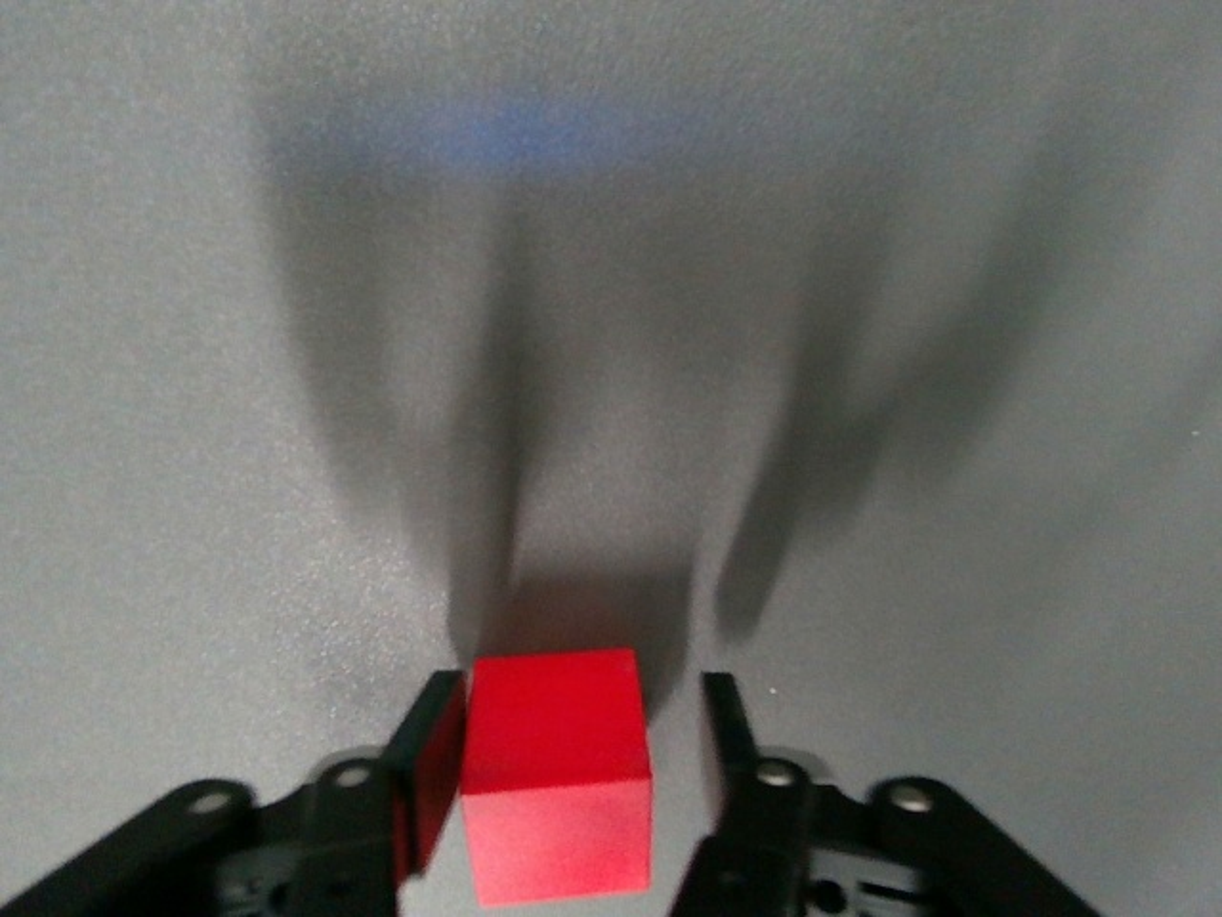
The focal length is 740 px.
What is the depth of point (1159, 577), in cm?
17.0
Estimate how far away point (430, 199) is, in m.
0.12
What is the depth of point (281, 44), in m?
0.10
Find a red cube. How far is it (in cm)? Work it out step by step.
Pixel: (556, 788)
Edges: (460, 784), (652, 768)
Size in pixels = √((652 - 460)² + (784 - 768)²) = 193 px
Physical size ≈ 3.5 cm
Distance from the camera = focal length · physical size / size in pixels = 740 · 3.5 / 193 = 13.4 cm
